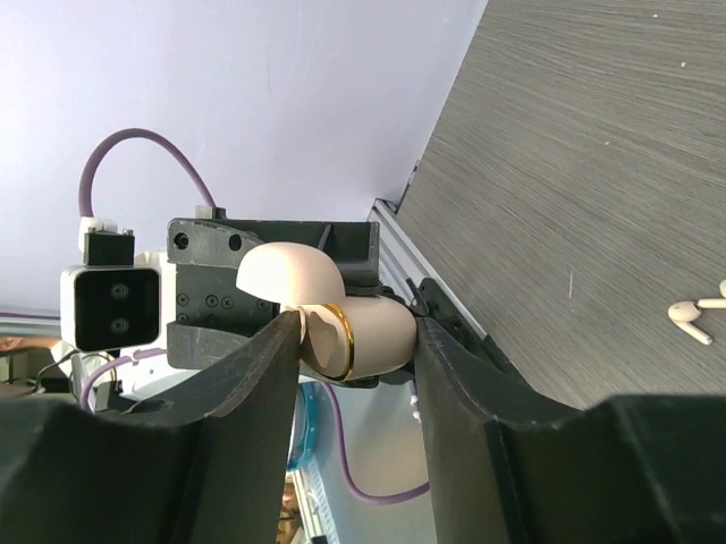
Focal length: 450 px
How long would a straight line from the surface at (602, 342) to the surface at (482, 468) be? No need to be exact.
34 cm.
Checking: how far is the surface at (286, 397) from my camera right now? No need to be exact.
12 cm.
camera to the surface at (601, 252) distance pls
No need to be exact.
37 cm.
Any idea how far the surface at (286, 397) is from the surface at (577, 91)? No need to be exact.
41 cm.
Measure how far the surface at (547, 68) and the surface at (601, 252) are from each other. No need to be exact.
20 cm.
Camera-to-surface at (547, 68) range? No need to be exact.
44 cm.
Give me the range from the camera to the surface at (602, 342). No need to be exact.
36 cm.
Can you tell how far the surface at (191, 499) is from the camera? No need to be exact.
6 cm.
